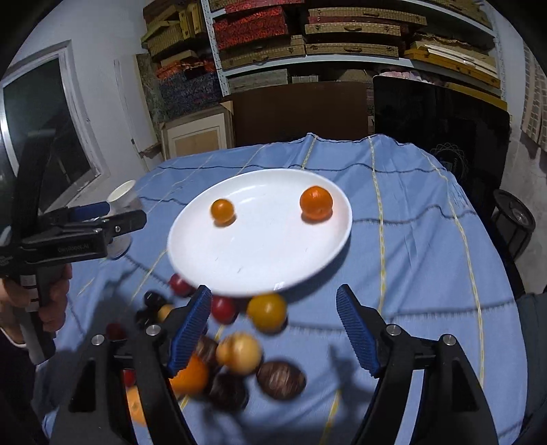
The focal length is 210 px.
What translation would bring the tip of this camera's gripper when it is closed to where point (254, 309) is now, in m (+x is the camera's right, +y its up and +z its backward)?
(-0.020, -0.033, -0.054)

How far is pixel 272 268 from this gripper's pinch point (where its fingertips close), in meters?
0.115

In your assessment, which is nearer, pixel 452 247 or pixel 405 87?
pixel 452 247

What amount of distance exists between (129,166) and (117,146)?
0.188m

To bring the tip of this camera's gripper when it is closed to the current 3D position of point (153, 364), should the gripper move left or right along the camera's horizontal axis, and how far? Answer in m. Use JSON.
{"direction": "left", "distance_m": 0.043}

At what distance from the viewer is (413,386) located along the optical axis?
0.387 ft

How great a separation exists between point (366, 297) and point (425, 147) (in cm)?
115.1

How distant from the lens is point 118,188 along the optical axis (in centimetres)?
36.5

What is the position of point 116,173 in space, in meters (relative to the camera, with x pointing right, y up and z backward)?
(-1.104, 0.421, -1.118)

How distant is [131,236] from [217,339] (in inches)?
11.61

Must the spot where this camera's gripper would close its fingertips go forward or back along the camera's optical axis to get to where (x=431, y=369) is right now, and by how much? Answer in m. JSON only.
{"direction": "back", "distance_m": 0.075}

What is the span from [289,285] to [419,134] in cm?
118.2

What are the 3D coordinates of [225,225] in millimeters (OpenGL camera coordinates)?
(-76, 12, -321)

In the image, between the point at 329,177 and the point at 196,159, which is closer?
the point at 329,177

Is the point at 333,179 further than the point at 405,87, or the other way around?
the point at 405,87

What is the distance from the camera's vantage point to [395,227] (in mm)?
264

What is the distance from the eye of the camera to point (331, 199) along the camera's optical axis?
282mm

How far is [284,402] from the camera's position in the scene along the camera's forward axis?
13.7cm

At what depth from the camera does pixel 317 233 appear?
0.273m

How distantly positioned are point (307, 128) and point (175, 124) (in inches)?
37.74

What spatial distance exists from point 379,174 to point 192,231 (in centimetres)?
36.3

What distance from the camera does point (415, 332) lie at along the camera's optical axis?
15.6 centimetres

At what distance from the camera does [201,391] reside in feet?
0.414

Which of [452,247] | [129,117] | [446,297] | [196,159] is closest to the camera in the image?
[446,297]

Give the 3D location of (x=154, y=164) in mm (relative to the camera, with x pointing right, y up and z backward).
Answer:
(-952, 548, -1407)

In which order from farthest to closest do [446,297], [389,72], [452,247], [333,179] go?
[389,72], [333,179], [452,247], [446,297]

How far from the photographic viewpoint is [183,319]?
80mm
